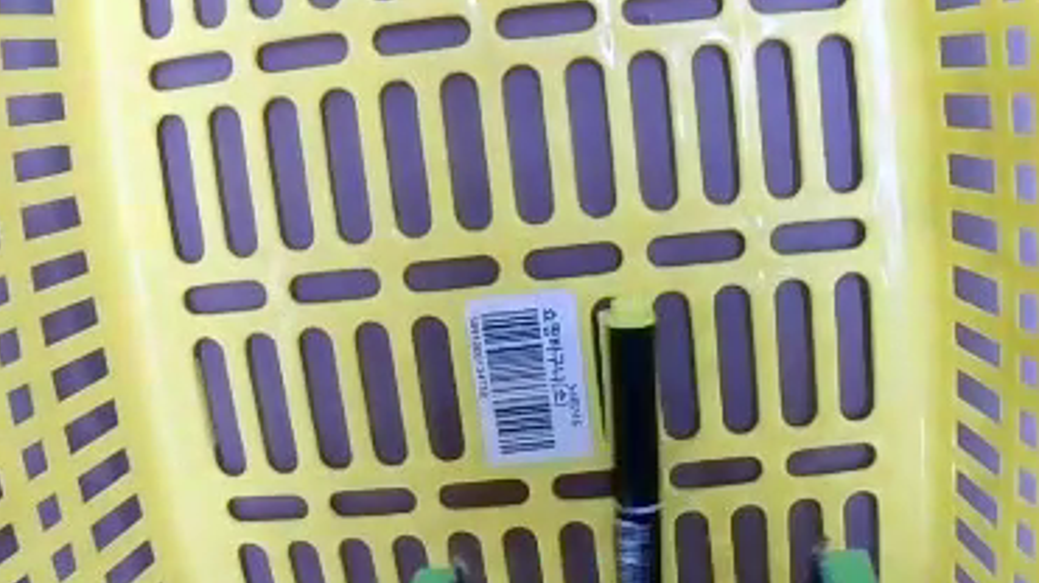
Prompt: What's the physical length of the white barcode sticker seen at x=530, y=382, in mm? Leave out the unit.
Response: 39

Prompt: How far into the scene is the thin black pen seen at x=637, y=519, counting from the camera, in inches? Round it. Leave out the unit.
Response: 9

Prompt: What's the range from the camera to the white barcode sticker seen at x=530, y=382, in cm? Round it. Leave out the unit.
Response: 23

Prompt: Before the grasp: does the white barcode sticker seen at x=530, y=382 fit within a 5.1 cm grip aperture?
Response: yes

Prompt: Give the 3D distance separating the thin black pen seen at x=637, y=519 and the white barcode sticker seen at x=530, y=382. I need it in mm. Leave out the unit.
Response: 39

